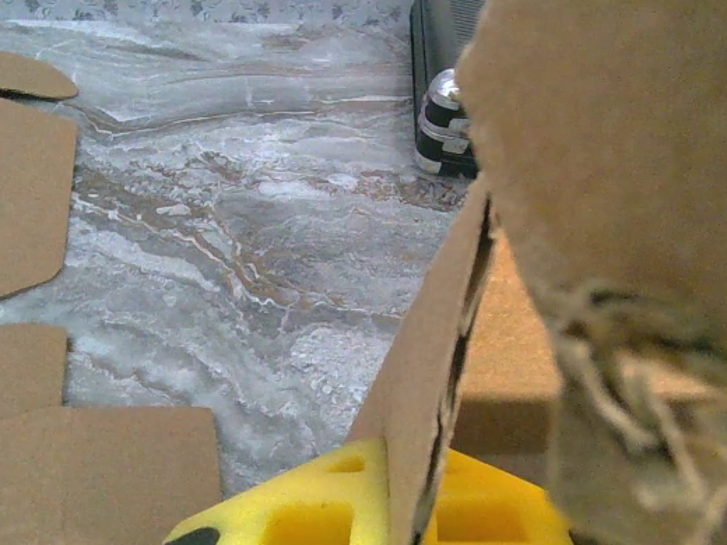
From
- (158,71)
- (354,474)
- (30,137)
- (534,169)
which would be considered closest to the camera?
(534,169)

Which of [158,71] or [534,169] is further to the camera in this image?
[158,71]

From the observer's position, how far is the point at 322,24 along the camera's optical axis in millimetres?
440

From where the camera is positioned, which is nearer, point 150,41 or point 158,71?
point 158,71

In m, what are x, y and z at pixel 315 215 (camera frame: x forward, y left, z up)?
(0.295, 0.026, 0.030)

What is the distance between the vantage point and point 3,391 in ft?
0.682

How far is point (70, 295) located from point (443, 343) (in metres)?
0.220

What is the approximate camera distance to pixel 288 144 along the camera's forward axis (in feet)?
1.089

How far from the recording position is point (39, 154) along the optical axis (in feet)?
0.960

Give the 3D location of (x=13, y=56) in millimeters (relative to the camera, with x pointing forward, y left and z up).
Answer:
(348, 221, 136)

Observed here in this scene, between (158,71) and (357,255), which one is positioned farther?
(158,71)

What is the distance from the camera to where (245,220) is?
286 millimetres

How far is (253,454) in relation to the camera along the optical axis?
207 millimetres

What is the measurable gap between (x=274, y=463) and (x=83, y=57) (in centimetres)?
30.4

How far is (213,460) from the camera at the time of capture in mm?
203

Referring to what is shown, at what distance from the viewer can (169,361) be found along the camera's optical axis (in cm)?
22.8

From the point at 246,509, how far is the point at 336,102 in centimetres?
33.4

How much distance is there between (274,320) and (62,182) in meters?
0.137

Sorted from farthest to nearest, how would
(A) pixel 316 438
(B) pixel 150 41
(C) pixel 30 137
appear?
1. (B) pixel 150 41
2. (C) pixel 30 137
3. (A) pixel 316 438

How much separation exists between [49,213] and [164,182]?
2.22 inches

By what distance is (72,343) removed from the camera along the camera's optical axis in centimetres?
22.7

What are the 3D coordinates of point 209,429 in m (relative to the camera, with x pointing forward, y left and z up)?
(0.210, 0.058, -0.059)

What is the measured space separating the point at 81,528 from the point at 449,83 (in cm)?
24.9
